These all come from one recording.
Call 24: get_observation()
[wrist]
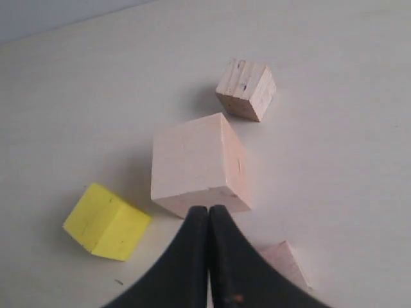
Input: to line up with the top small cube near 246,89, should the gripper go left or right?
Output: Right
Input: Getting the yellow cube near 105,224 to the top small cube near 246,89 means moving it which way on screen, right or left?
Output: Right
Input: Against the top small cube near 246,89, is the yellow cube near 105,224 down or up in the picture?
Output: Down
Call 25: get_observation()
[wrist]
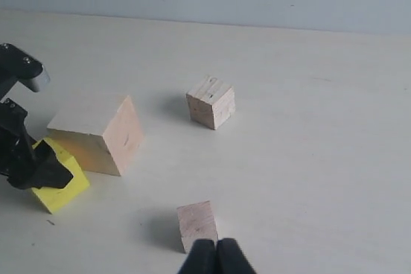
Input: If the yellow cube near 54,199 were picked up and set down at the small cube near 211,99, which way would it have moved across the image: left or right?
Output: Right
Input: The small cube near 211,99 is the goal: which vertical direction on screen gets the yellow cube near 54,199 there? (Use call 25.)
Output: Up
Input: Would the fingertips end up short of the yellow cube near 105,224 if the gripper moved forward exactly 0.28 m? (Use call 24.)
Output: No
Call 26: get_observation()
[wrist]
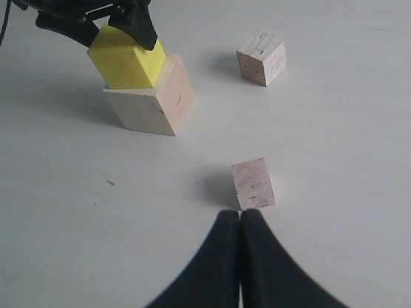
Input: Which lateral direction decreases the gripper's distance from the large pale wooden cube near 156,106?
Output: Left
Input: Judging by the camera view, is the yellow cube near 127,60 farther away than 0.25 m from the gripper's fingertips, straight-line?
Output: Yes
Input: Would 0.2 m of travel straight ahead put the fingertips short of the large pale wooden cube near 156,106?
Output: Yes
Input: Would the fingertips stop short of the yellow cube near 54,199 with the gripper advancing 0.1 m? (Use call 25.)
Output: Yes
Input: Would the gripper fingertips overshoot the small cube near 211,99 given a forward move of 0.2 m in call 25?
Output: No
